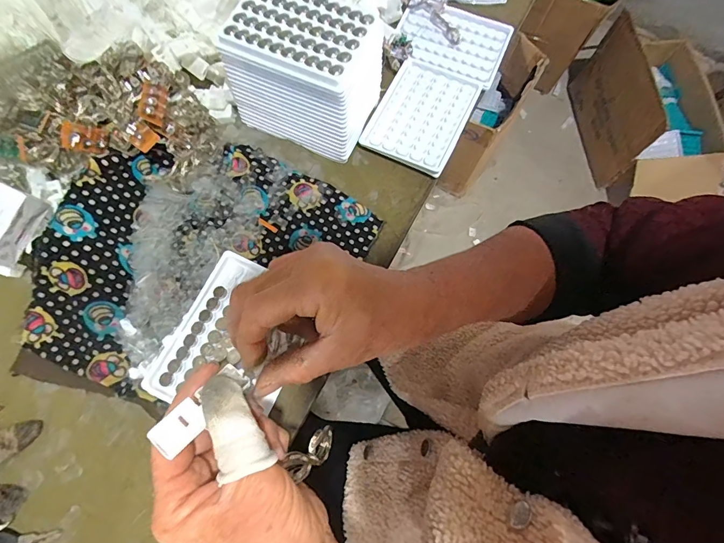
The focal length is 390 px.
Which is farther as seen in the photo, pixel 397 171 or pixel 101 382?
pixel 397 171

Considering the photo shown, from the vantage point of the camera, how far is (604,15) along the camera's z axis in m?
1.075

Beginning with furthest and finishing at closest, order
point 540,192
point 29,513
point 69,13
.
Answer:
1. point 540,192
2. point 69,13
3. point 29,513

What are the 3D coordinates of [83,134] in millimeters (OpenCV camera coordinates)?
(-250, -122, 352)

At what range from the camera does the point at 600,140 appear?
3.744 ft

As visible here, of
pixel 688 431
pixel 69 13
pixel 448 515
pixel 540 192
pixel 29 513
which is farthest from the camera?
pixel 540 192

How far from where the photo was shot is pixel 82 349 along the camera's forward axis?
0.349 meters

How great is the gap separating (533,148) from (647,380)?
1241 millimetres

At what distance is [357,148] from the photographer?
1.417 ft

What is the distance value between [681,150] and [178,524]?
1.414 meters

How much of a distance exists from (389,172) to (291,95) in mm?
125

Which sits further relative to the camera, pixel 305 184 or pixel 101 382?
pixel 305 184

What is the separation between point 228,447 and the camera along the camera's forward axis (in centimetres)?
19.8

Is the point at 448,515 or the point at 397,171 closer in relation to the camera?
the point at 448,515

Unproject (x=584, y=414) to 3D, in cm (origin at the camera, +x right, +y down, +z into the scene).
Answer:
(11.9, 7.6, 21.0)

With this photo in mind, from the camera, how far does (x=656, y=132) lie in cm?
112.5

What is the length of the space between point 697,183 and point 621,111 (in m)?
0.283

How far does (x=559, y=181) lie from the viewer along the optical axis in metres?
1.224

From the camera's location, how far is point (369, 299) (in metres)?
0.219

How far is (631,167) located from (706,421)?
3.828 feet

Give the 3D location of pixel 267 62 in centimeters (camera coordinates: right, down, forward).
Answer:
(-8.5, -18.6, 35.1)

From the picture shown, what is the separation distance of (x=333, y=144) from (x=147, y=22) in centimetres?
23.2

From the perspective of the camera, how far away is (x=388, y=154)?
0.421 meters
